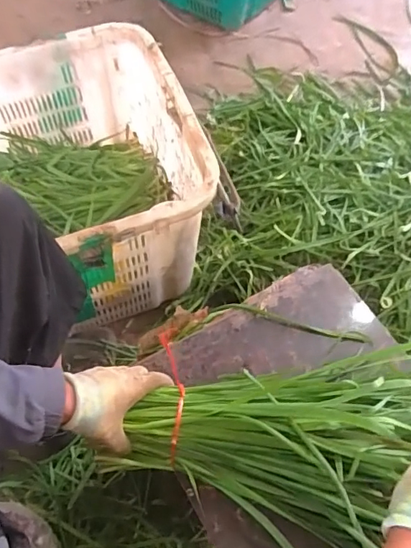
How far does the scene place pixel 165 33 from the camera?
61.88 inches

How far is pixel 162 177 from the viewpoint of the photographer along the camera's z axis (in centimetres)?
102.4

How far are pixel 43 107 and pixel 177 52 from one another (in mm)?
643

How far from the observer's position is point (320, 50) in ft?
4.966

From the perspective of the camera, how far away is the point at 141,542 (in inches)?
28.86

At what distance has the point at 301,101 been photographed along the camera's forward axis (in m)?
1.362

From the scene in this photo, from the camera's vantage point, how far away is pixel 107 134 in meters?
1.113

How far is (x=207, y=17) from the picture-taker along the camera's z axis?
1591 mm

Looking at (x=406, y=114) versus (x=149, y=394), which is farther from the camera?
(x=406, y=114)

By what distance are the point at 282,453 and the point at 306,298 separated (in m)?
0.274

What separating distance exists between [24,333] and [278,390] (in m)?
0.323

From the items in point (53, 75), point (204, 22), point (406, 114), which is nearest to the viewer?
point (53, 75)

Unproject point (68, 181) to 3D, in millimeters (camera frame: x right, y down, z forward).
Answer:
(-293, -182, 998)

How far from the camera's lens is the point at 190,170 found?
33.42 inches

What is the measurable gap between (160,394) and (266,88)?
42.06 inches

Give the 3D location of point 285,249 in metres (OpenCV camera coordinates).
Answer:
(0.156, -0.038, 1.010)

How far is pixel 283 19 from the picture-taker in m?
1.624

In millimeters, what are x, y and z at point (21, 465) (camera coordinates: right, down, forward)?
(-347, 362, 817)

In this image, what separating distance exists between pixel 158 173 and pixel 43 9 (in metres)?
0.877

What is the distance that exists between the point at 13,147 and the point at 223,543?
89.4cm

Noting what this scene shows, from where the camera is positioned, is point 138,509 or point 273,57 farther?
point 273,57

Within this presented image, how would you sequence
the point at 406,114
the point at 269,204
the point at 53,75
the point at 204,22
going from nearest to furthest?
the point at 53,75 < the point at 269,204 < the point at 406,114 < the point at 204,22
